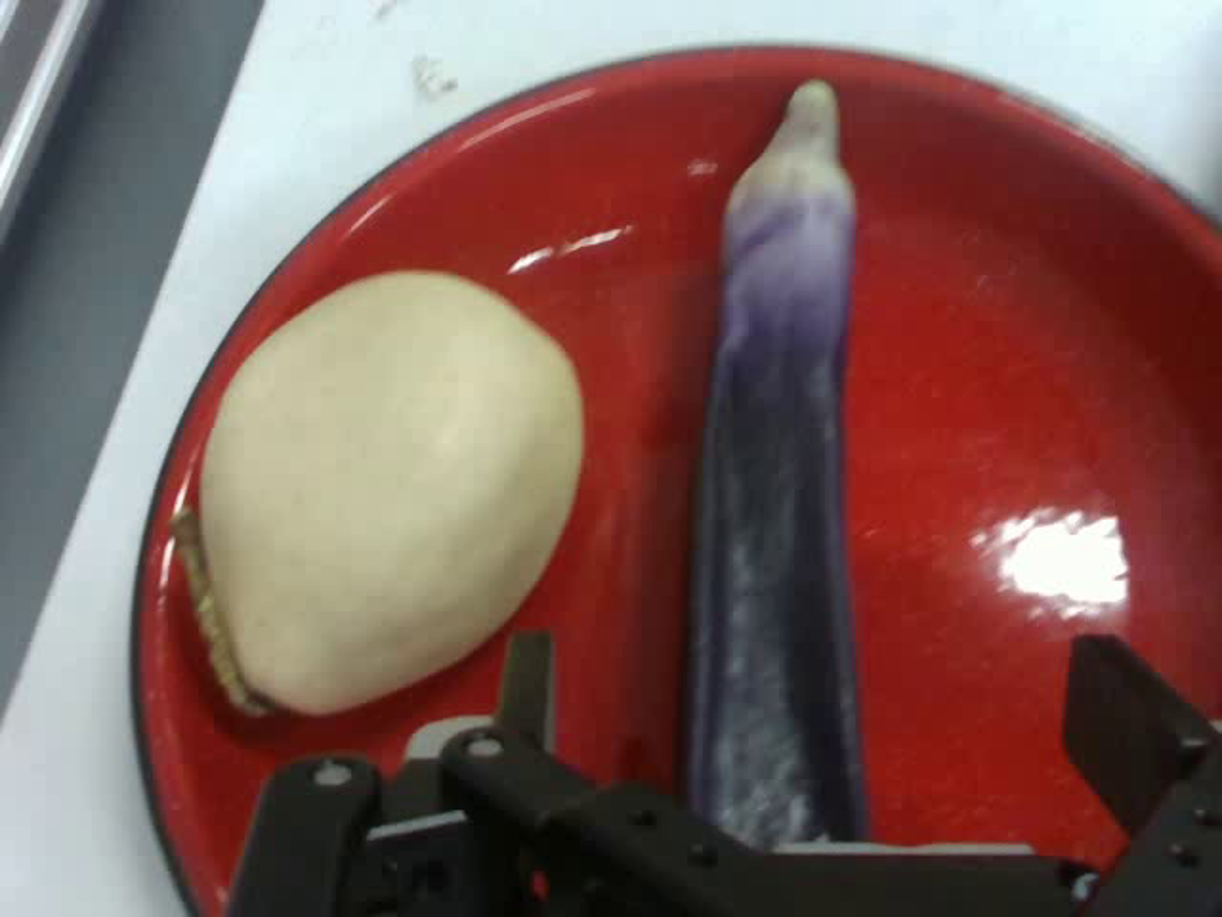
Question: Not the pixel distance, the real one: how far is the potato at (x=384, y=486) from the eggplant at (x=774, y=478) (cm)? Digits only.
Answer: 7.5

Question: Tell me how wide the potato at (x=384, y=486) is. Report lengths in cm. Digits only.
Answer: 8.5

